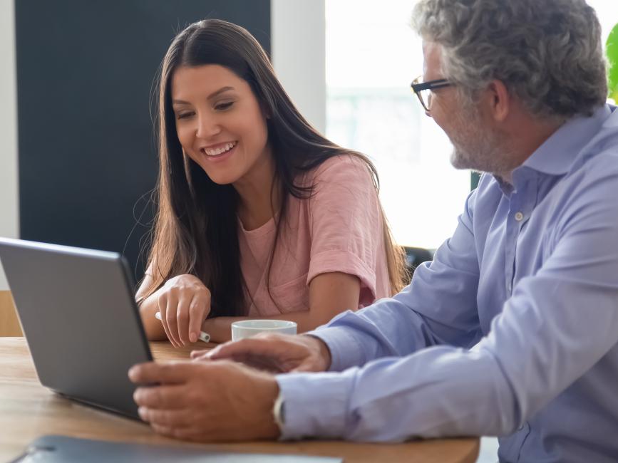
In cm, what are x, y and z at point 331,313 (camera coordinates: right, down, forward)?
(5, 17, 187)

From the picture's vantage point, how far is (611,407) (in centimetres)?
128

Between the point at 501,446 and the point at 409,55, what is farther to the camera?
the point at 409,55

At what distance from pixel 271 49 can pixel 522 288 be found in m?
3.30

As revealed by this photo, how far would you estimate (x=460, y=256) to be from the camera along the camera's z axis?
5.32 feet

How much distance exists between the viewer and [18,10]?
387 cm

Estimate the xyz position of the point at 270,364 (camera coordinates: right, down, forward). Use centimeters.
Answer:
(-6, 20, 131)

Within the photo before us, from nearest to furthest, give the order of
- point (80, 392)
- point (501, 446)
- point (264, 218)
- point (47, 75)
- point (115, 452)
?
point (115, 452) → point (80, 392) → point (501, 446) → point (264, 218) → point (47, 75)

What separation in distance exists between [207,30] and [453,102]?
0.88 m

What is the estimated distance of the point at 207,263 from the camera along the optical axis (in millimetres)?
2078

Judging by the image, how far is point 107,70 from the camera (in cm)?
389

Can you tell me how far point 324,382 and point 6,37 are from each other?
3.69 meters

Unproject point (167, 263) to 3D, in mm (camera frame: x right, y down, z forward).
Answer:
(-341, 76, 2118)

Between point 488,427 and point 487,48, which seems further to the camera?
point 487,48

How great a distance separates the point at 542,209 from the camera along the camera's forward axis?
1343mm

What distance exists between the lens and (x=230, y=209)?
2.20m

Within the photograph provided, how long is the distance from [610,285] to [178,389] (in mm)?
549

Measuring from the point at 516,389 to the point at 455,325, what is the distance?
1.83ft

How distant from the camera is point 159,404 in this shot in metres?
1.05

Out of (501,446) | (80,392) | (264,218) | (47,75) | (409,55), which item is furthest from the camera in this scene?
(409,55)

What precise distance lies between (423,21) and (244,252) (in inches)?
36.5

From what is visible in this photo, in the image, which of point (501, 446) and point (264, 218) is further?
point (264, 218)

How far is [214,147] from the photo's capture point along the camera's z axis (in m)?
2.06
